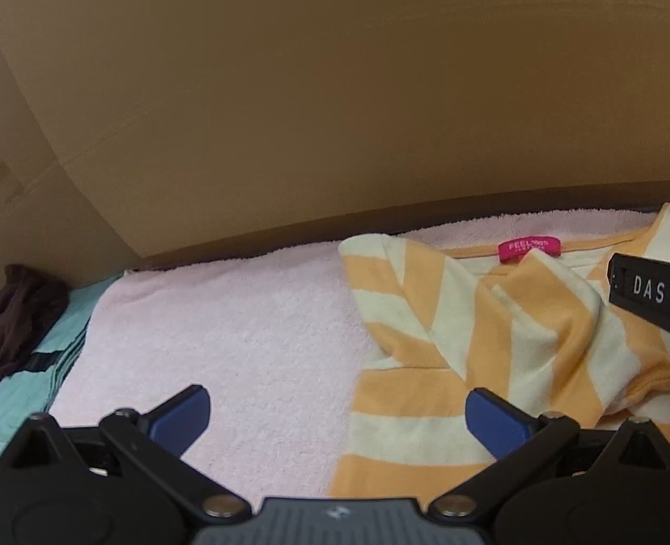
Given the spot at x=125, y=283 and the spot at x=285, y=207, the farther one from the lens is the spot at x=125, y=283.
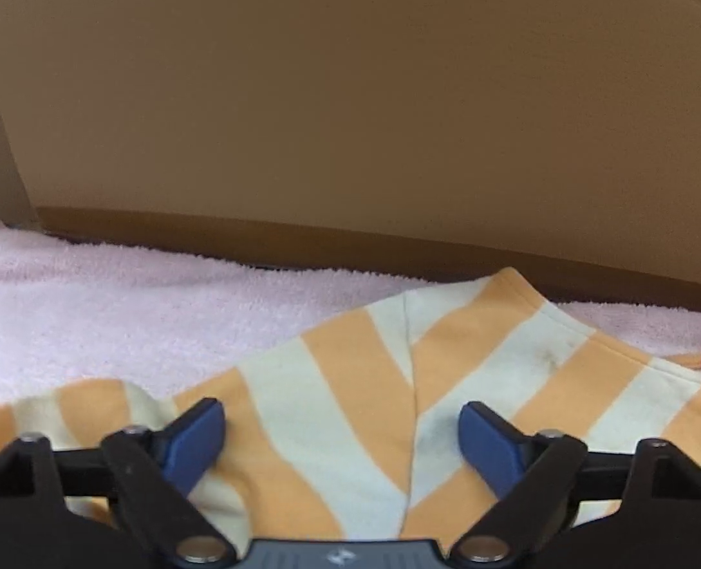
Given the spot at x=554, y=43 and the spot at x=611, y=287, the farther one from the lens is the spot at x=611, y=287.
